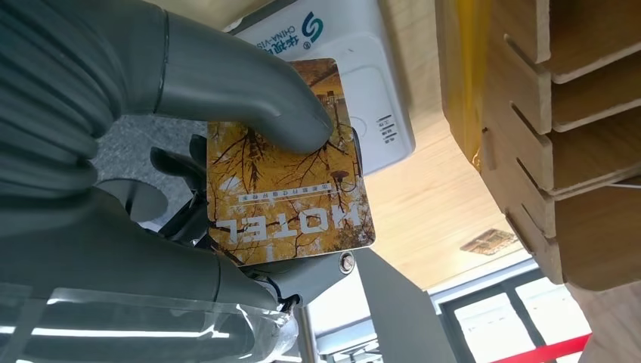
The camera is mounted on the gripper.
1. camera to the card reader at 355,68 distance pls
Looks like 164 millimeters.
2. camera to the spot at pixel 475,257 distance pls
Looks like 474 millimeters.
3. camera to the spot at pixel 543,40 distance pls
Looks like 98 millimeters.
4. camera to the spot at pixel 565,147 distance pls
Looks like 133 millimeters.
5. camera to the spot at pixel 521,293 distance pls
Looks like 2926 millimeters.
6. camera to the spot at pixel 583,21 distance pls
Looks like 112 millimeters.
